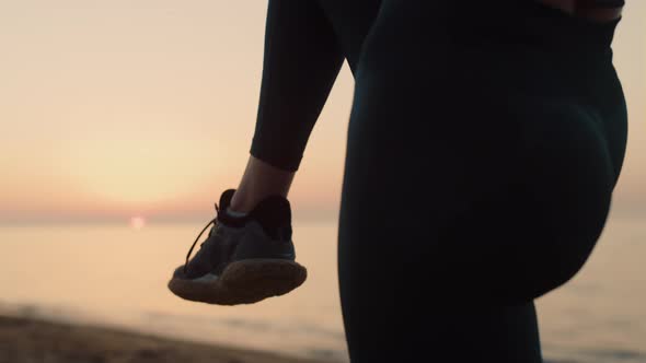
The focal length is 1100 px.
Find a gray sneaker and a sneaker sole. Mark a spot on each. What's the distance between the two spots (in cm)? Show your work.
Gray sneaker: at (242, 257), depth ≈ 133.9 cm
Sneaker sole: at (243, 282), depth ≈ 130.1 cm
Difference across the image ≈ 2.8 cm
Depth difference = 133.9 − 130.1 = 3.8 cm
Total distance = √(difference across the image² + depth difference²) = √(2.8² + 3.8²) = 4.7 cm
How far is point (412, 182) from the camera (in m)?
0.865
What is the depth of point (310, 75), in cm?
112.7
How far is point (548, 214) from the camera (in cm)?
86.5
